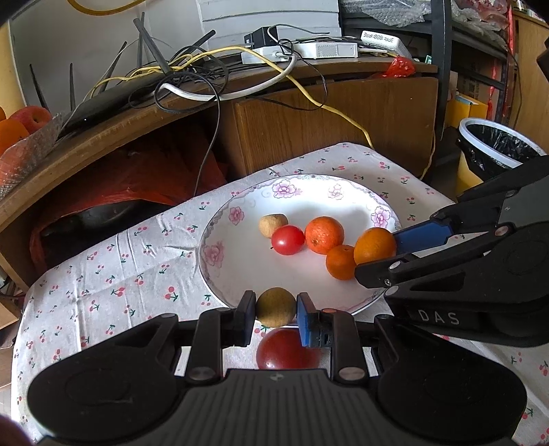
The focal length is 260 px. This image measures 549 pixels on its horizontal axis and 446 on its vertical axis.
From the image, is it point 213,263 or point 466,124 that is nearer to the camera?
point 213,263

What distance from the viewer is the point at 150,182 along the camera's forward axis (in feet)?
1.08

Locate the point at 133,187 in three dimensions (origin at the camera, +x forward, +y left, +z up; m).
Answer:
(0.309, 0.196, 0.066)

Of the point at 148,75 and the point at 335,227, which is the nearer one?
the point at 335,227

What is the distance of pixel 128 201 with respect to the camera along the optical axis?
34.8 centimetres

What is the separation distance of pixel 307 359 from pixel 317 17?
0.78 metres

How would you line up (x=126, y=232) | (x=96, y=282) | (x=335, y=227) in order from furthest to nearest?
(x=126, y=232), (x=96, y=282), (x=335, y=227)

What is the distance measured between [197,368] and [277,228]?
188 millimetres

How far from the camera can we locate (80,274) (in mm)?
254

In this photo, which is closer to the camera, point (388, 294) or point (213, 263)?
point (388, 294)

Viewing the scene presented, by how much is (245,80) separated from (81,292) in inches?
12.91

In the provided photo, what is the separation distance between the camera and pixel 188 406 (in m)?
0.05

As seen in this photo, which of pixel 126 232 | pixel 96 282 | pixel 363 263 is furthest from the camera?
pixel 126 232

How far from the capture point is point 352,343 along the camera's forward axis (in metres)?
0.08

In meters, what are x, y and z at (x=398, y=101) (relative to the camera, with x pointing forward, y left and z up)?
(0.382, -0.224, 0.245)

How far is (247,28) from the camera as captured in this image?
0.47 meters

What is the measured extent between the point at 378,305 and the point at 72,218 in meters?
0.42

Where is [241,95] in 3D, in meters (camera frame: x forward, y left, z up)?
(0.260, 0.039, 0.160)

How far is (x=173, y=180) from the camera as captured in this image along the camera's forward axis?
36.2cm

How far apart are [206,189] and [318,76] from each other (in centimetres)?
26.0

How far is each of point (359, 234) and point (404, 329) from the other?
0.546 feet

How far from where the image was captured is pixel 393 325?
3.36 inches

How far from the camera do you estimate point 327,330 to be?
4.04 inches
